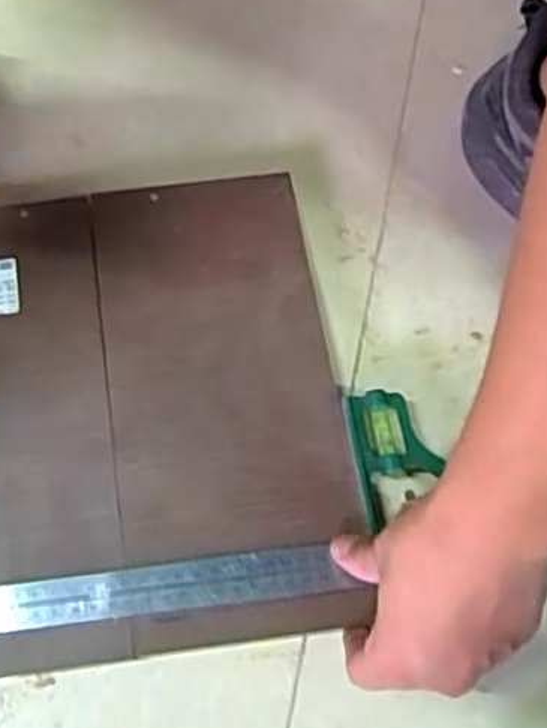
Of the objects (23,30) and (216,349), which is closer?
(216,349)

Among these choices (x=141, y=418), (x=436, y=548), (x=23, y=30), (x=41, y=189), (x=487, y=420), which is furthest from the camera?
(x=23, y=30)

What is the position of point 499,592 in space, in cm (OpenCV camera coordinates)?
(9.7, 9.9, 39.4)

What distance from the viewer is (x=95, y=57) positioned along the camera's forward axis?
0.649m

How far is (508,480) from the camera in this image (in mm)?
345

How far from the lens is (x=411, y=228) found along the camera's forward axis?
24.09 inches

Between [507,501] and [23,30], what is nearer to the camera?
[507,501]

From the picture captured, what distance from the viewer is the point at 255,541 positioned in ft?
1.649

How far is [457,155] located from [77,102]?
28.4cm

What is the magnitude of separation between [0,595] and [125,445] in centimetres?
10.9

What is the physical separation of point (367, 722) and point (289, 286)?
0.848 feet

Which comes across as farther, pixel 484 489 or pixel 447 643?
pixel 447 643

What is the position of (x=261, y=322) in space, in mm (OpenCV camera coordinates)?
(-9, -27, 552)

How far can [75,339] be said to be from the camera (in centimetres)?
53.8

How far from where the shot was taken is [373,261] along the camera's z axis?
0.599m

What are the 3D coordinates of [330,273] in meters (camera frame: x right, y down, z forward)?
(0.038, -0.063, 0.592)

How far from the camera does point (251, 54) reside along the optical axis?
65.8 cm

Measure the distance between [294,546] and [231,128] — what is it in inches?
12.07

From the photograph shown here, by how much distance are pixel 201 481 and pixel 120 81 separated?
320mm

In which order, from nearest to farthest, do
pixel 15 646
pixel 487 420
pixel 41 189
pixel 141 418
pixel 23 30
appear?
pixel 487 420 < pixel 15 646 < pixel 141 418 < pixel 41 189 < pixel 23 30

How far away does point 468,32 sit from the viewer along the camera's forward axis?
26.72 inches

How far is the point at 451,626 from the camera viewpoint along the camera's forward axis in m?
0.396
